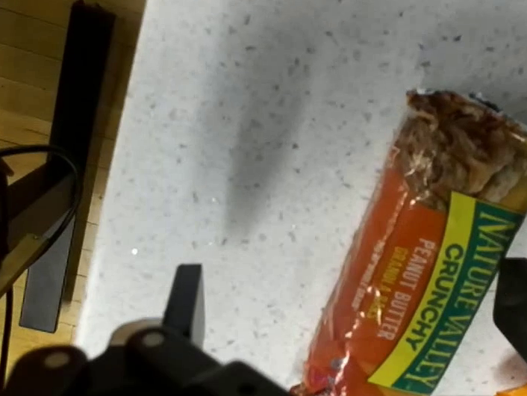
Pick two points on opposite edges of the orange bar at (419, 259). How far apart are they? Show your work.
True size: about 4.3 cm
Edges: (355, 235), (488, 286)
Size in the image = sqrt((488 - 355)^2 + (286 - 235)^2) = 142 px
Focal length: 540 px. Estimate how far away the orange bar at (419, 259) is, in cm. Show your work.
Depth = focal length * true size / size in the image = 540 * 4.3 / 142 = 16.4 cm
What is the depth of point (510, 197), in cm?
16.0
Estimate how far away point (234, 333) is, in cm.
19.9
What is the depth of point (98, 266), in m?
0.190
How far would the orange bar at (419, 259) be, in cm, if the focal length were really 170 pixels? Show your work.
Depth = focal length * true size / size in the image = 170 * 4.3 / 142 = 5.1 cm
